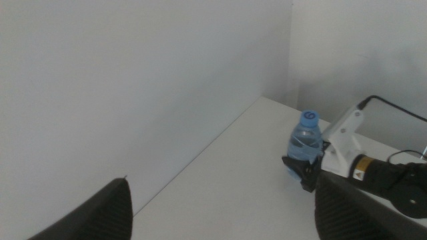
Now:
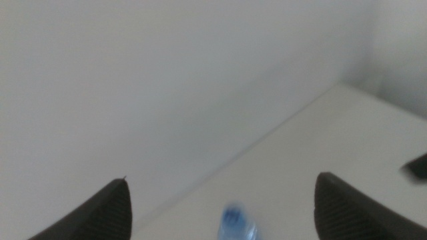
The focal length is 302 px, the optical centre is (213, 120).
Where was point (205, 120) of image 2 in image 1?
[136, 137]
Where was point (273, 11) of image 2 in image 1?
[197, 24]
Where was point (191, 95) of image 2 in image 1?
[117, 113]
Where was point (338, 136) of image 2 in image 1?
[269, 141]
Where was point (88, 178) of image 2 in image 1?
[2, 214]
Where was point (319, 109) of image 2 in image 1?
[251, 116]
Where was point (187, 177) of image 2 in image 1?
hidden
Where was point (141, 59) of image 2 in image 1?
[53, 80]
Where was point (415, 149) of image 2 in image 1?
[337, 147]
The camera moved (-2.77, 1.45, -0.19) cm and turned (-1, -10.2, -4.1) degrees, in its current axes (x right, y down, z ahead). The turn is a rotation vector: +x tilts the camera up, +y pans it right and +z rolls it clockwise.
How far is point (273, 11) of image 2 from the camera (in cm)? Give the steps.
Same point in image 1: (197, 24)
Lens distortion: small
With the camera's turn undone = (197, 24) rotated by (1, 10.2, 4.1) degrees = (258, 18)
Parallax in x = 258 - 273 = -15 px
Pixels from centre = 258 - 213 = 45 px
Depth = (focal length * move right - pixels from centre * move ahead) / parallax = (302 * (-2.77) - 45 * (-0.19)) / (-15) = (-836.54 - (-8.55)) / (-15) = -827.99 / (-15) = 55.2 cm
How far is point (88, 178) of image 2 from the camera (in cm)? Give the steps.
Same point in image 1: (2, 214)
Lens distortion: small
With the camera's turn undone = (2, 214) rotated by (1, 10.2, 4.1) degrees = (69, 187)
Parallax in x = 69 - 88 = -19 px
Pixels from centre = 69 - 213 = -144 px
Depth = (focal length * move right - pixels from centre * move ahead) / parallax = (302 * (-2.77) - (-144) * (-0.19)) / (-19) = (-836.54 - 27.36) / (-19) = -863.9 / (-19) = 45.5 cm
